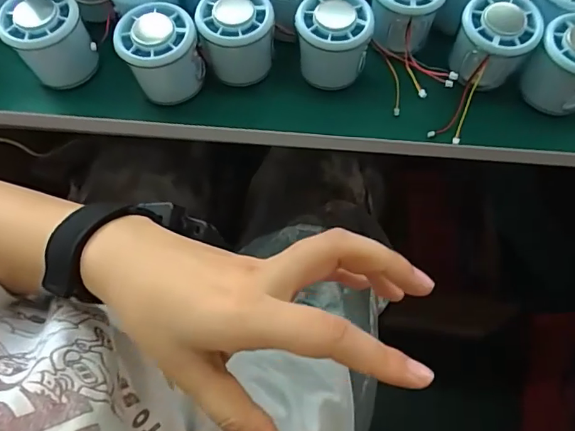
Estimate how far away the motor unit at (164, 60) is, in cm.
36.3
